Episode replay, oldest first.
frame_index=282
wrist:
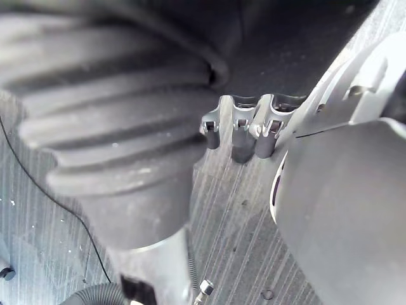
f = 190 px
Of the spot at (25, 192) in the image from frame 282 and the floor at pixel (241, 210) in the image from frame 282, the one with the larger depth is the spot at (25, 192) in the image from frame 282.
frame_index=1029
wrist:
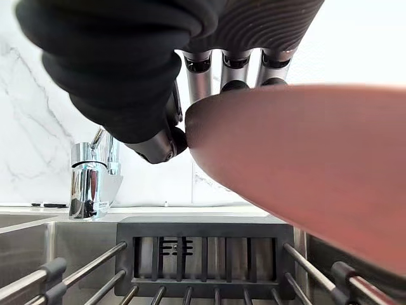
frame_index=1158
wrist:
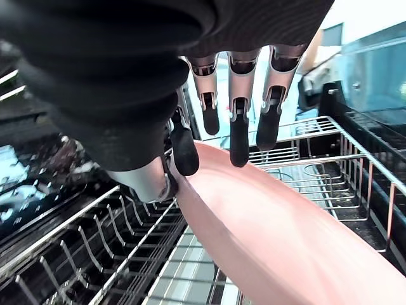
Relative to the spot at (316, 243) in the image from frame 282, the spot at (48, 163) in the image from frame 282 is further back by 0.72 m.
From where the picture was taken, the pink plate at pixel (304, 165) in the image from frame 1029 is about 0.06 m away.
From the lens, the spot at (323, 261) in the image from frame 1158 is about 0.12 m away.
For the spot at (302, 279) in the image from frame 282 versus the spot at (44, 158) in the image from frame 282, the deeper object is the spot at (44, 158) in the image from frame 282.
